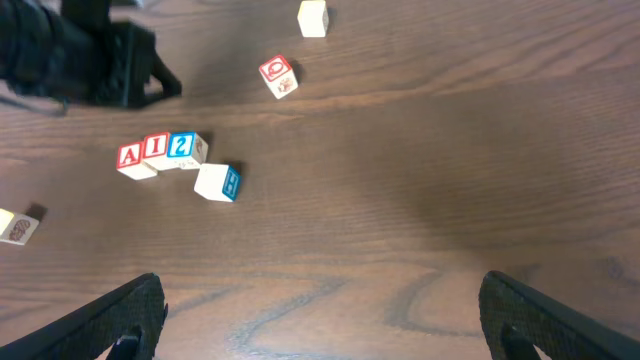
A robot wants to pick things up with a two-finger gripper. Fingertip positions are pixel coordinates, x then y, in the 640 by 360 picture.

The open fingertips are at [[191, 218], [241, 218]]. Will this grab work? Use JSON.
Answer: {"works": false, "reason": "misses"}

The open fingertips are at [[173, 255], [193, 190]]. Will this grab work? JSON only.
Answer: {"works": false, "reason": "misses"}

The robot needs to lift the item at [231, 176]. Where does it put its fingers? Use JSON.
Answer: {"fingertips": [[214, 219], [229, 157]]}

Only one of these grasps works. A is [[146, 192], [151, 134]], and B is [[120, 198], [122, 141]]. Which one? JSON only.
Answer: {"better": "A", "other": "slips"}

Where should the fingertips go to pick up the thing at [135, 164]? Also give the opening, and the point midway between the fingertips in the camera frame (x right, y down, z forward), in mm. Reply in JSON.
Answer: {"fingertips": [[147, 192], [170, 129]], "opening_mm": 80, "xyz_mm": [-181, -22, 372]}

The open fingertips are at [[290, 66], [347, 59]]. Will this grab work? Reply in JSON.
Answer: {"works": false, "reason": "finger_hits_object"}

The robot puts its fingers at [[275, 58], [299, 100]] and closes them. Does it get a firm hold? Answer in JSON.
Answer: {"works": true}

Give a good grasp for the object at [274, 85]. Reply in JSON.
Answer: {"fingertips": [[261, 92], [300, 70]]}

